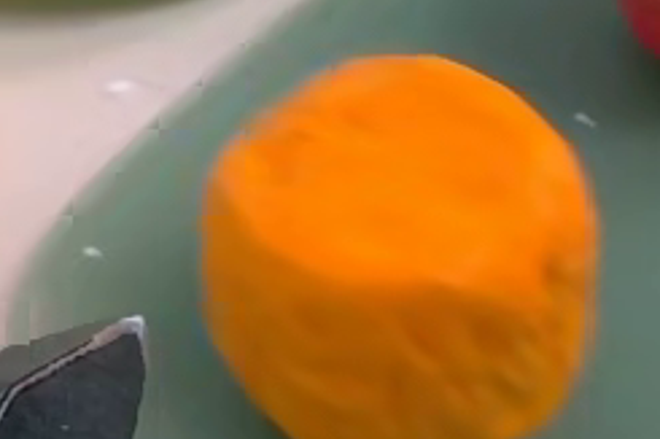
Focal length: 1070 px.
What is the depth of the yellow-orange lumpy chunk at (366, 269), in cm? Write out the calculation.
Real size ≈ 6.2 cm
Edge pixels: (203, 269), (596, 269)
Size in pixels = 596 - 203 = 393 px
Depth = focal length * real size / size in pixels = 1070 * 6.2 / 393 = 16.9 cm
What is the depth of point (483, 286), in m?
0.15
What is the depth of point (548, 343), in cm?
16.8
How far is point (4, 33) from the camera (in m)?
0.26
